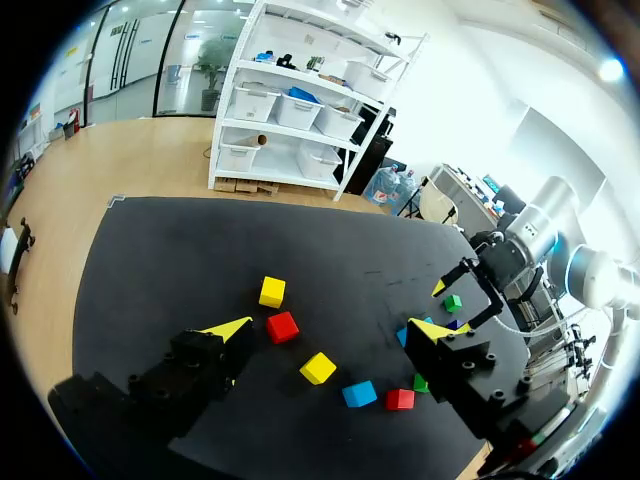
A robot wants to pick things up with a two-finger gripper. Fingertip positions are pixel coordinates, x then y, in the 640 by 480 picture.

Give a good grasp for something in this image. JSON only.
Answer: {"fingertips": [[300, 356], [328, 383]]}

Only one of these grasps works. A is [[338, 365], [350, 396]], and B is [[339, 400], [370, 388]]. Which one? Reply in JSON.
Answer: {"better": "B", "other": "finger_hits_object"}

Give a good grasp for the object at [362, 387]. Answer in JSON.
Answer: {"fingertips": [[349, 379], [361, 409]]}

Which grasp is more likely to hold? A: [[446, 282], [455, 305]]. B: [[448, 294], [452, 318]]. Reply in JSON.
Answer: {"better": "B", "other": "slips"}

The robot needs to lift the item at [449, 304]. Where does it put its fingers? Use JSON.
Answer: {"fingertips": [[440, 296], [459, 315]]}

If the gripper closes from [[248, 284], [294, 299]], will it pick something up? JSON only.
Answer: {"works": true}

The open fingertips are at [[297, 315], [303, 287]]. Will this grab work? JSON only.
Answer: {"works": false, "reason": "misses"}

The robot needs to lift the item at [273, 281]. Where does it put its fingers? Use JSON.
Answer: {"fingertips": [[253, 291], [287, 300]]}

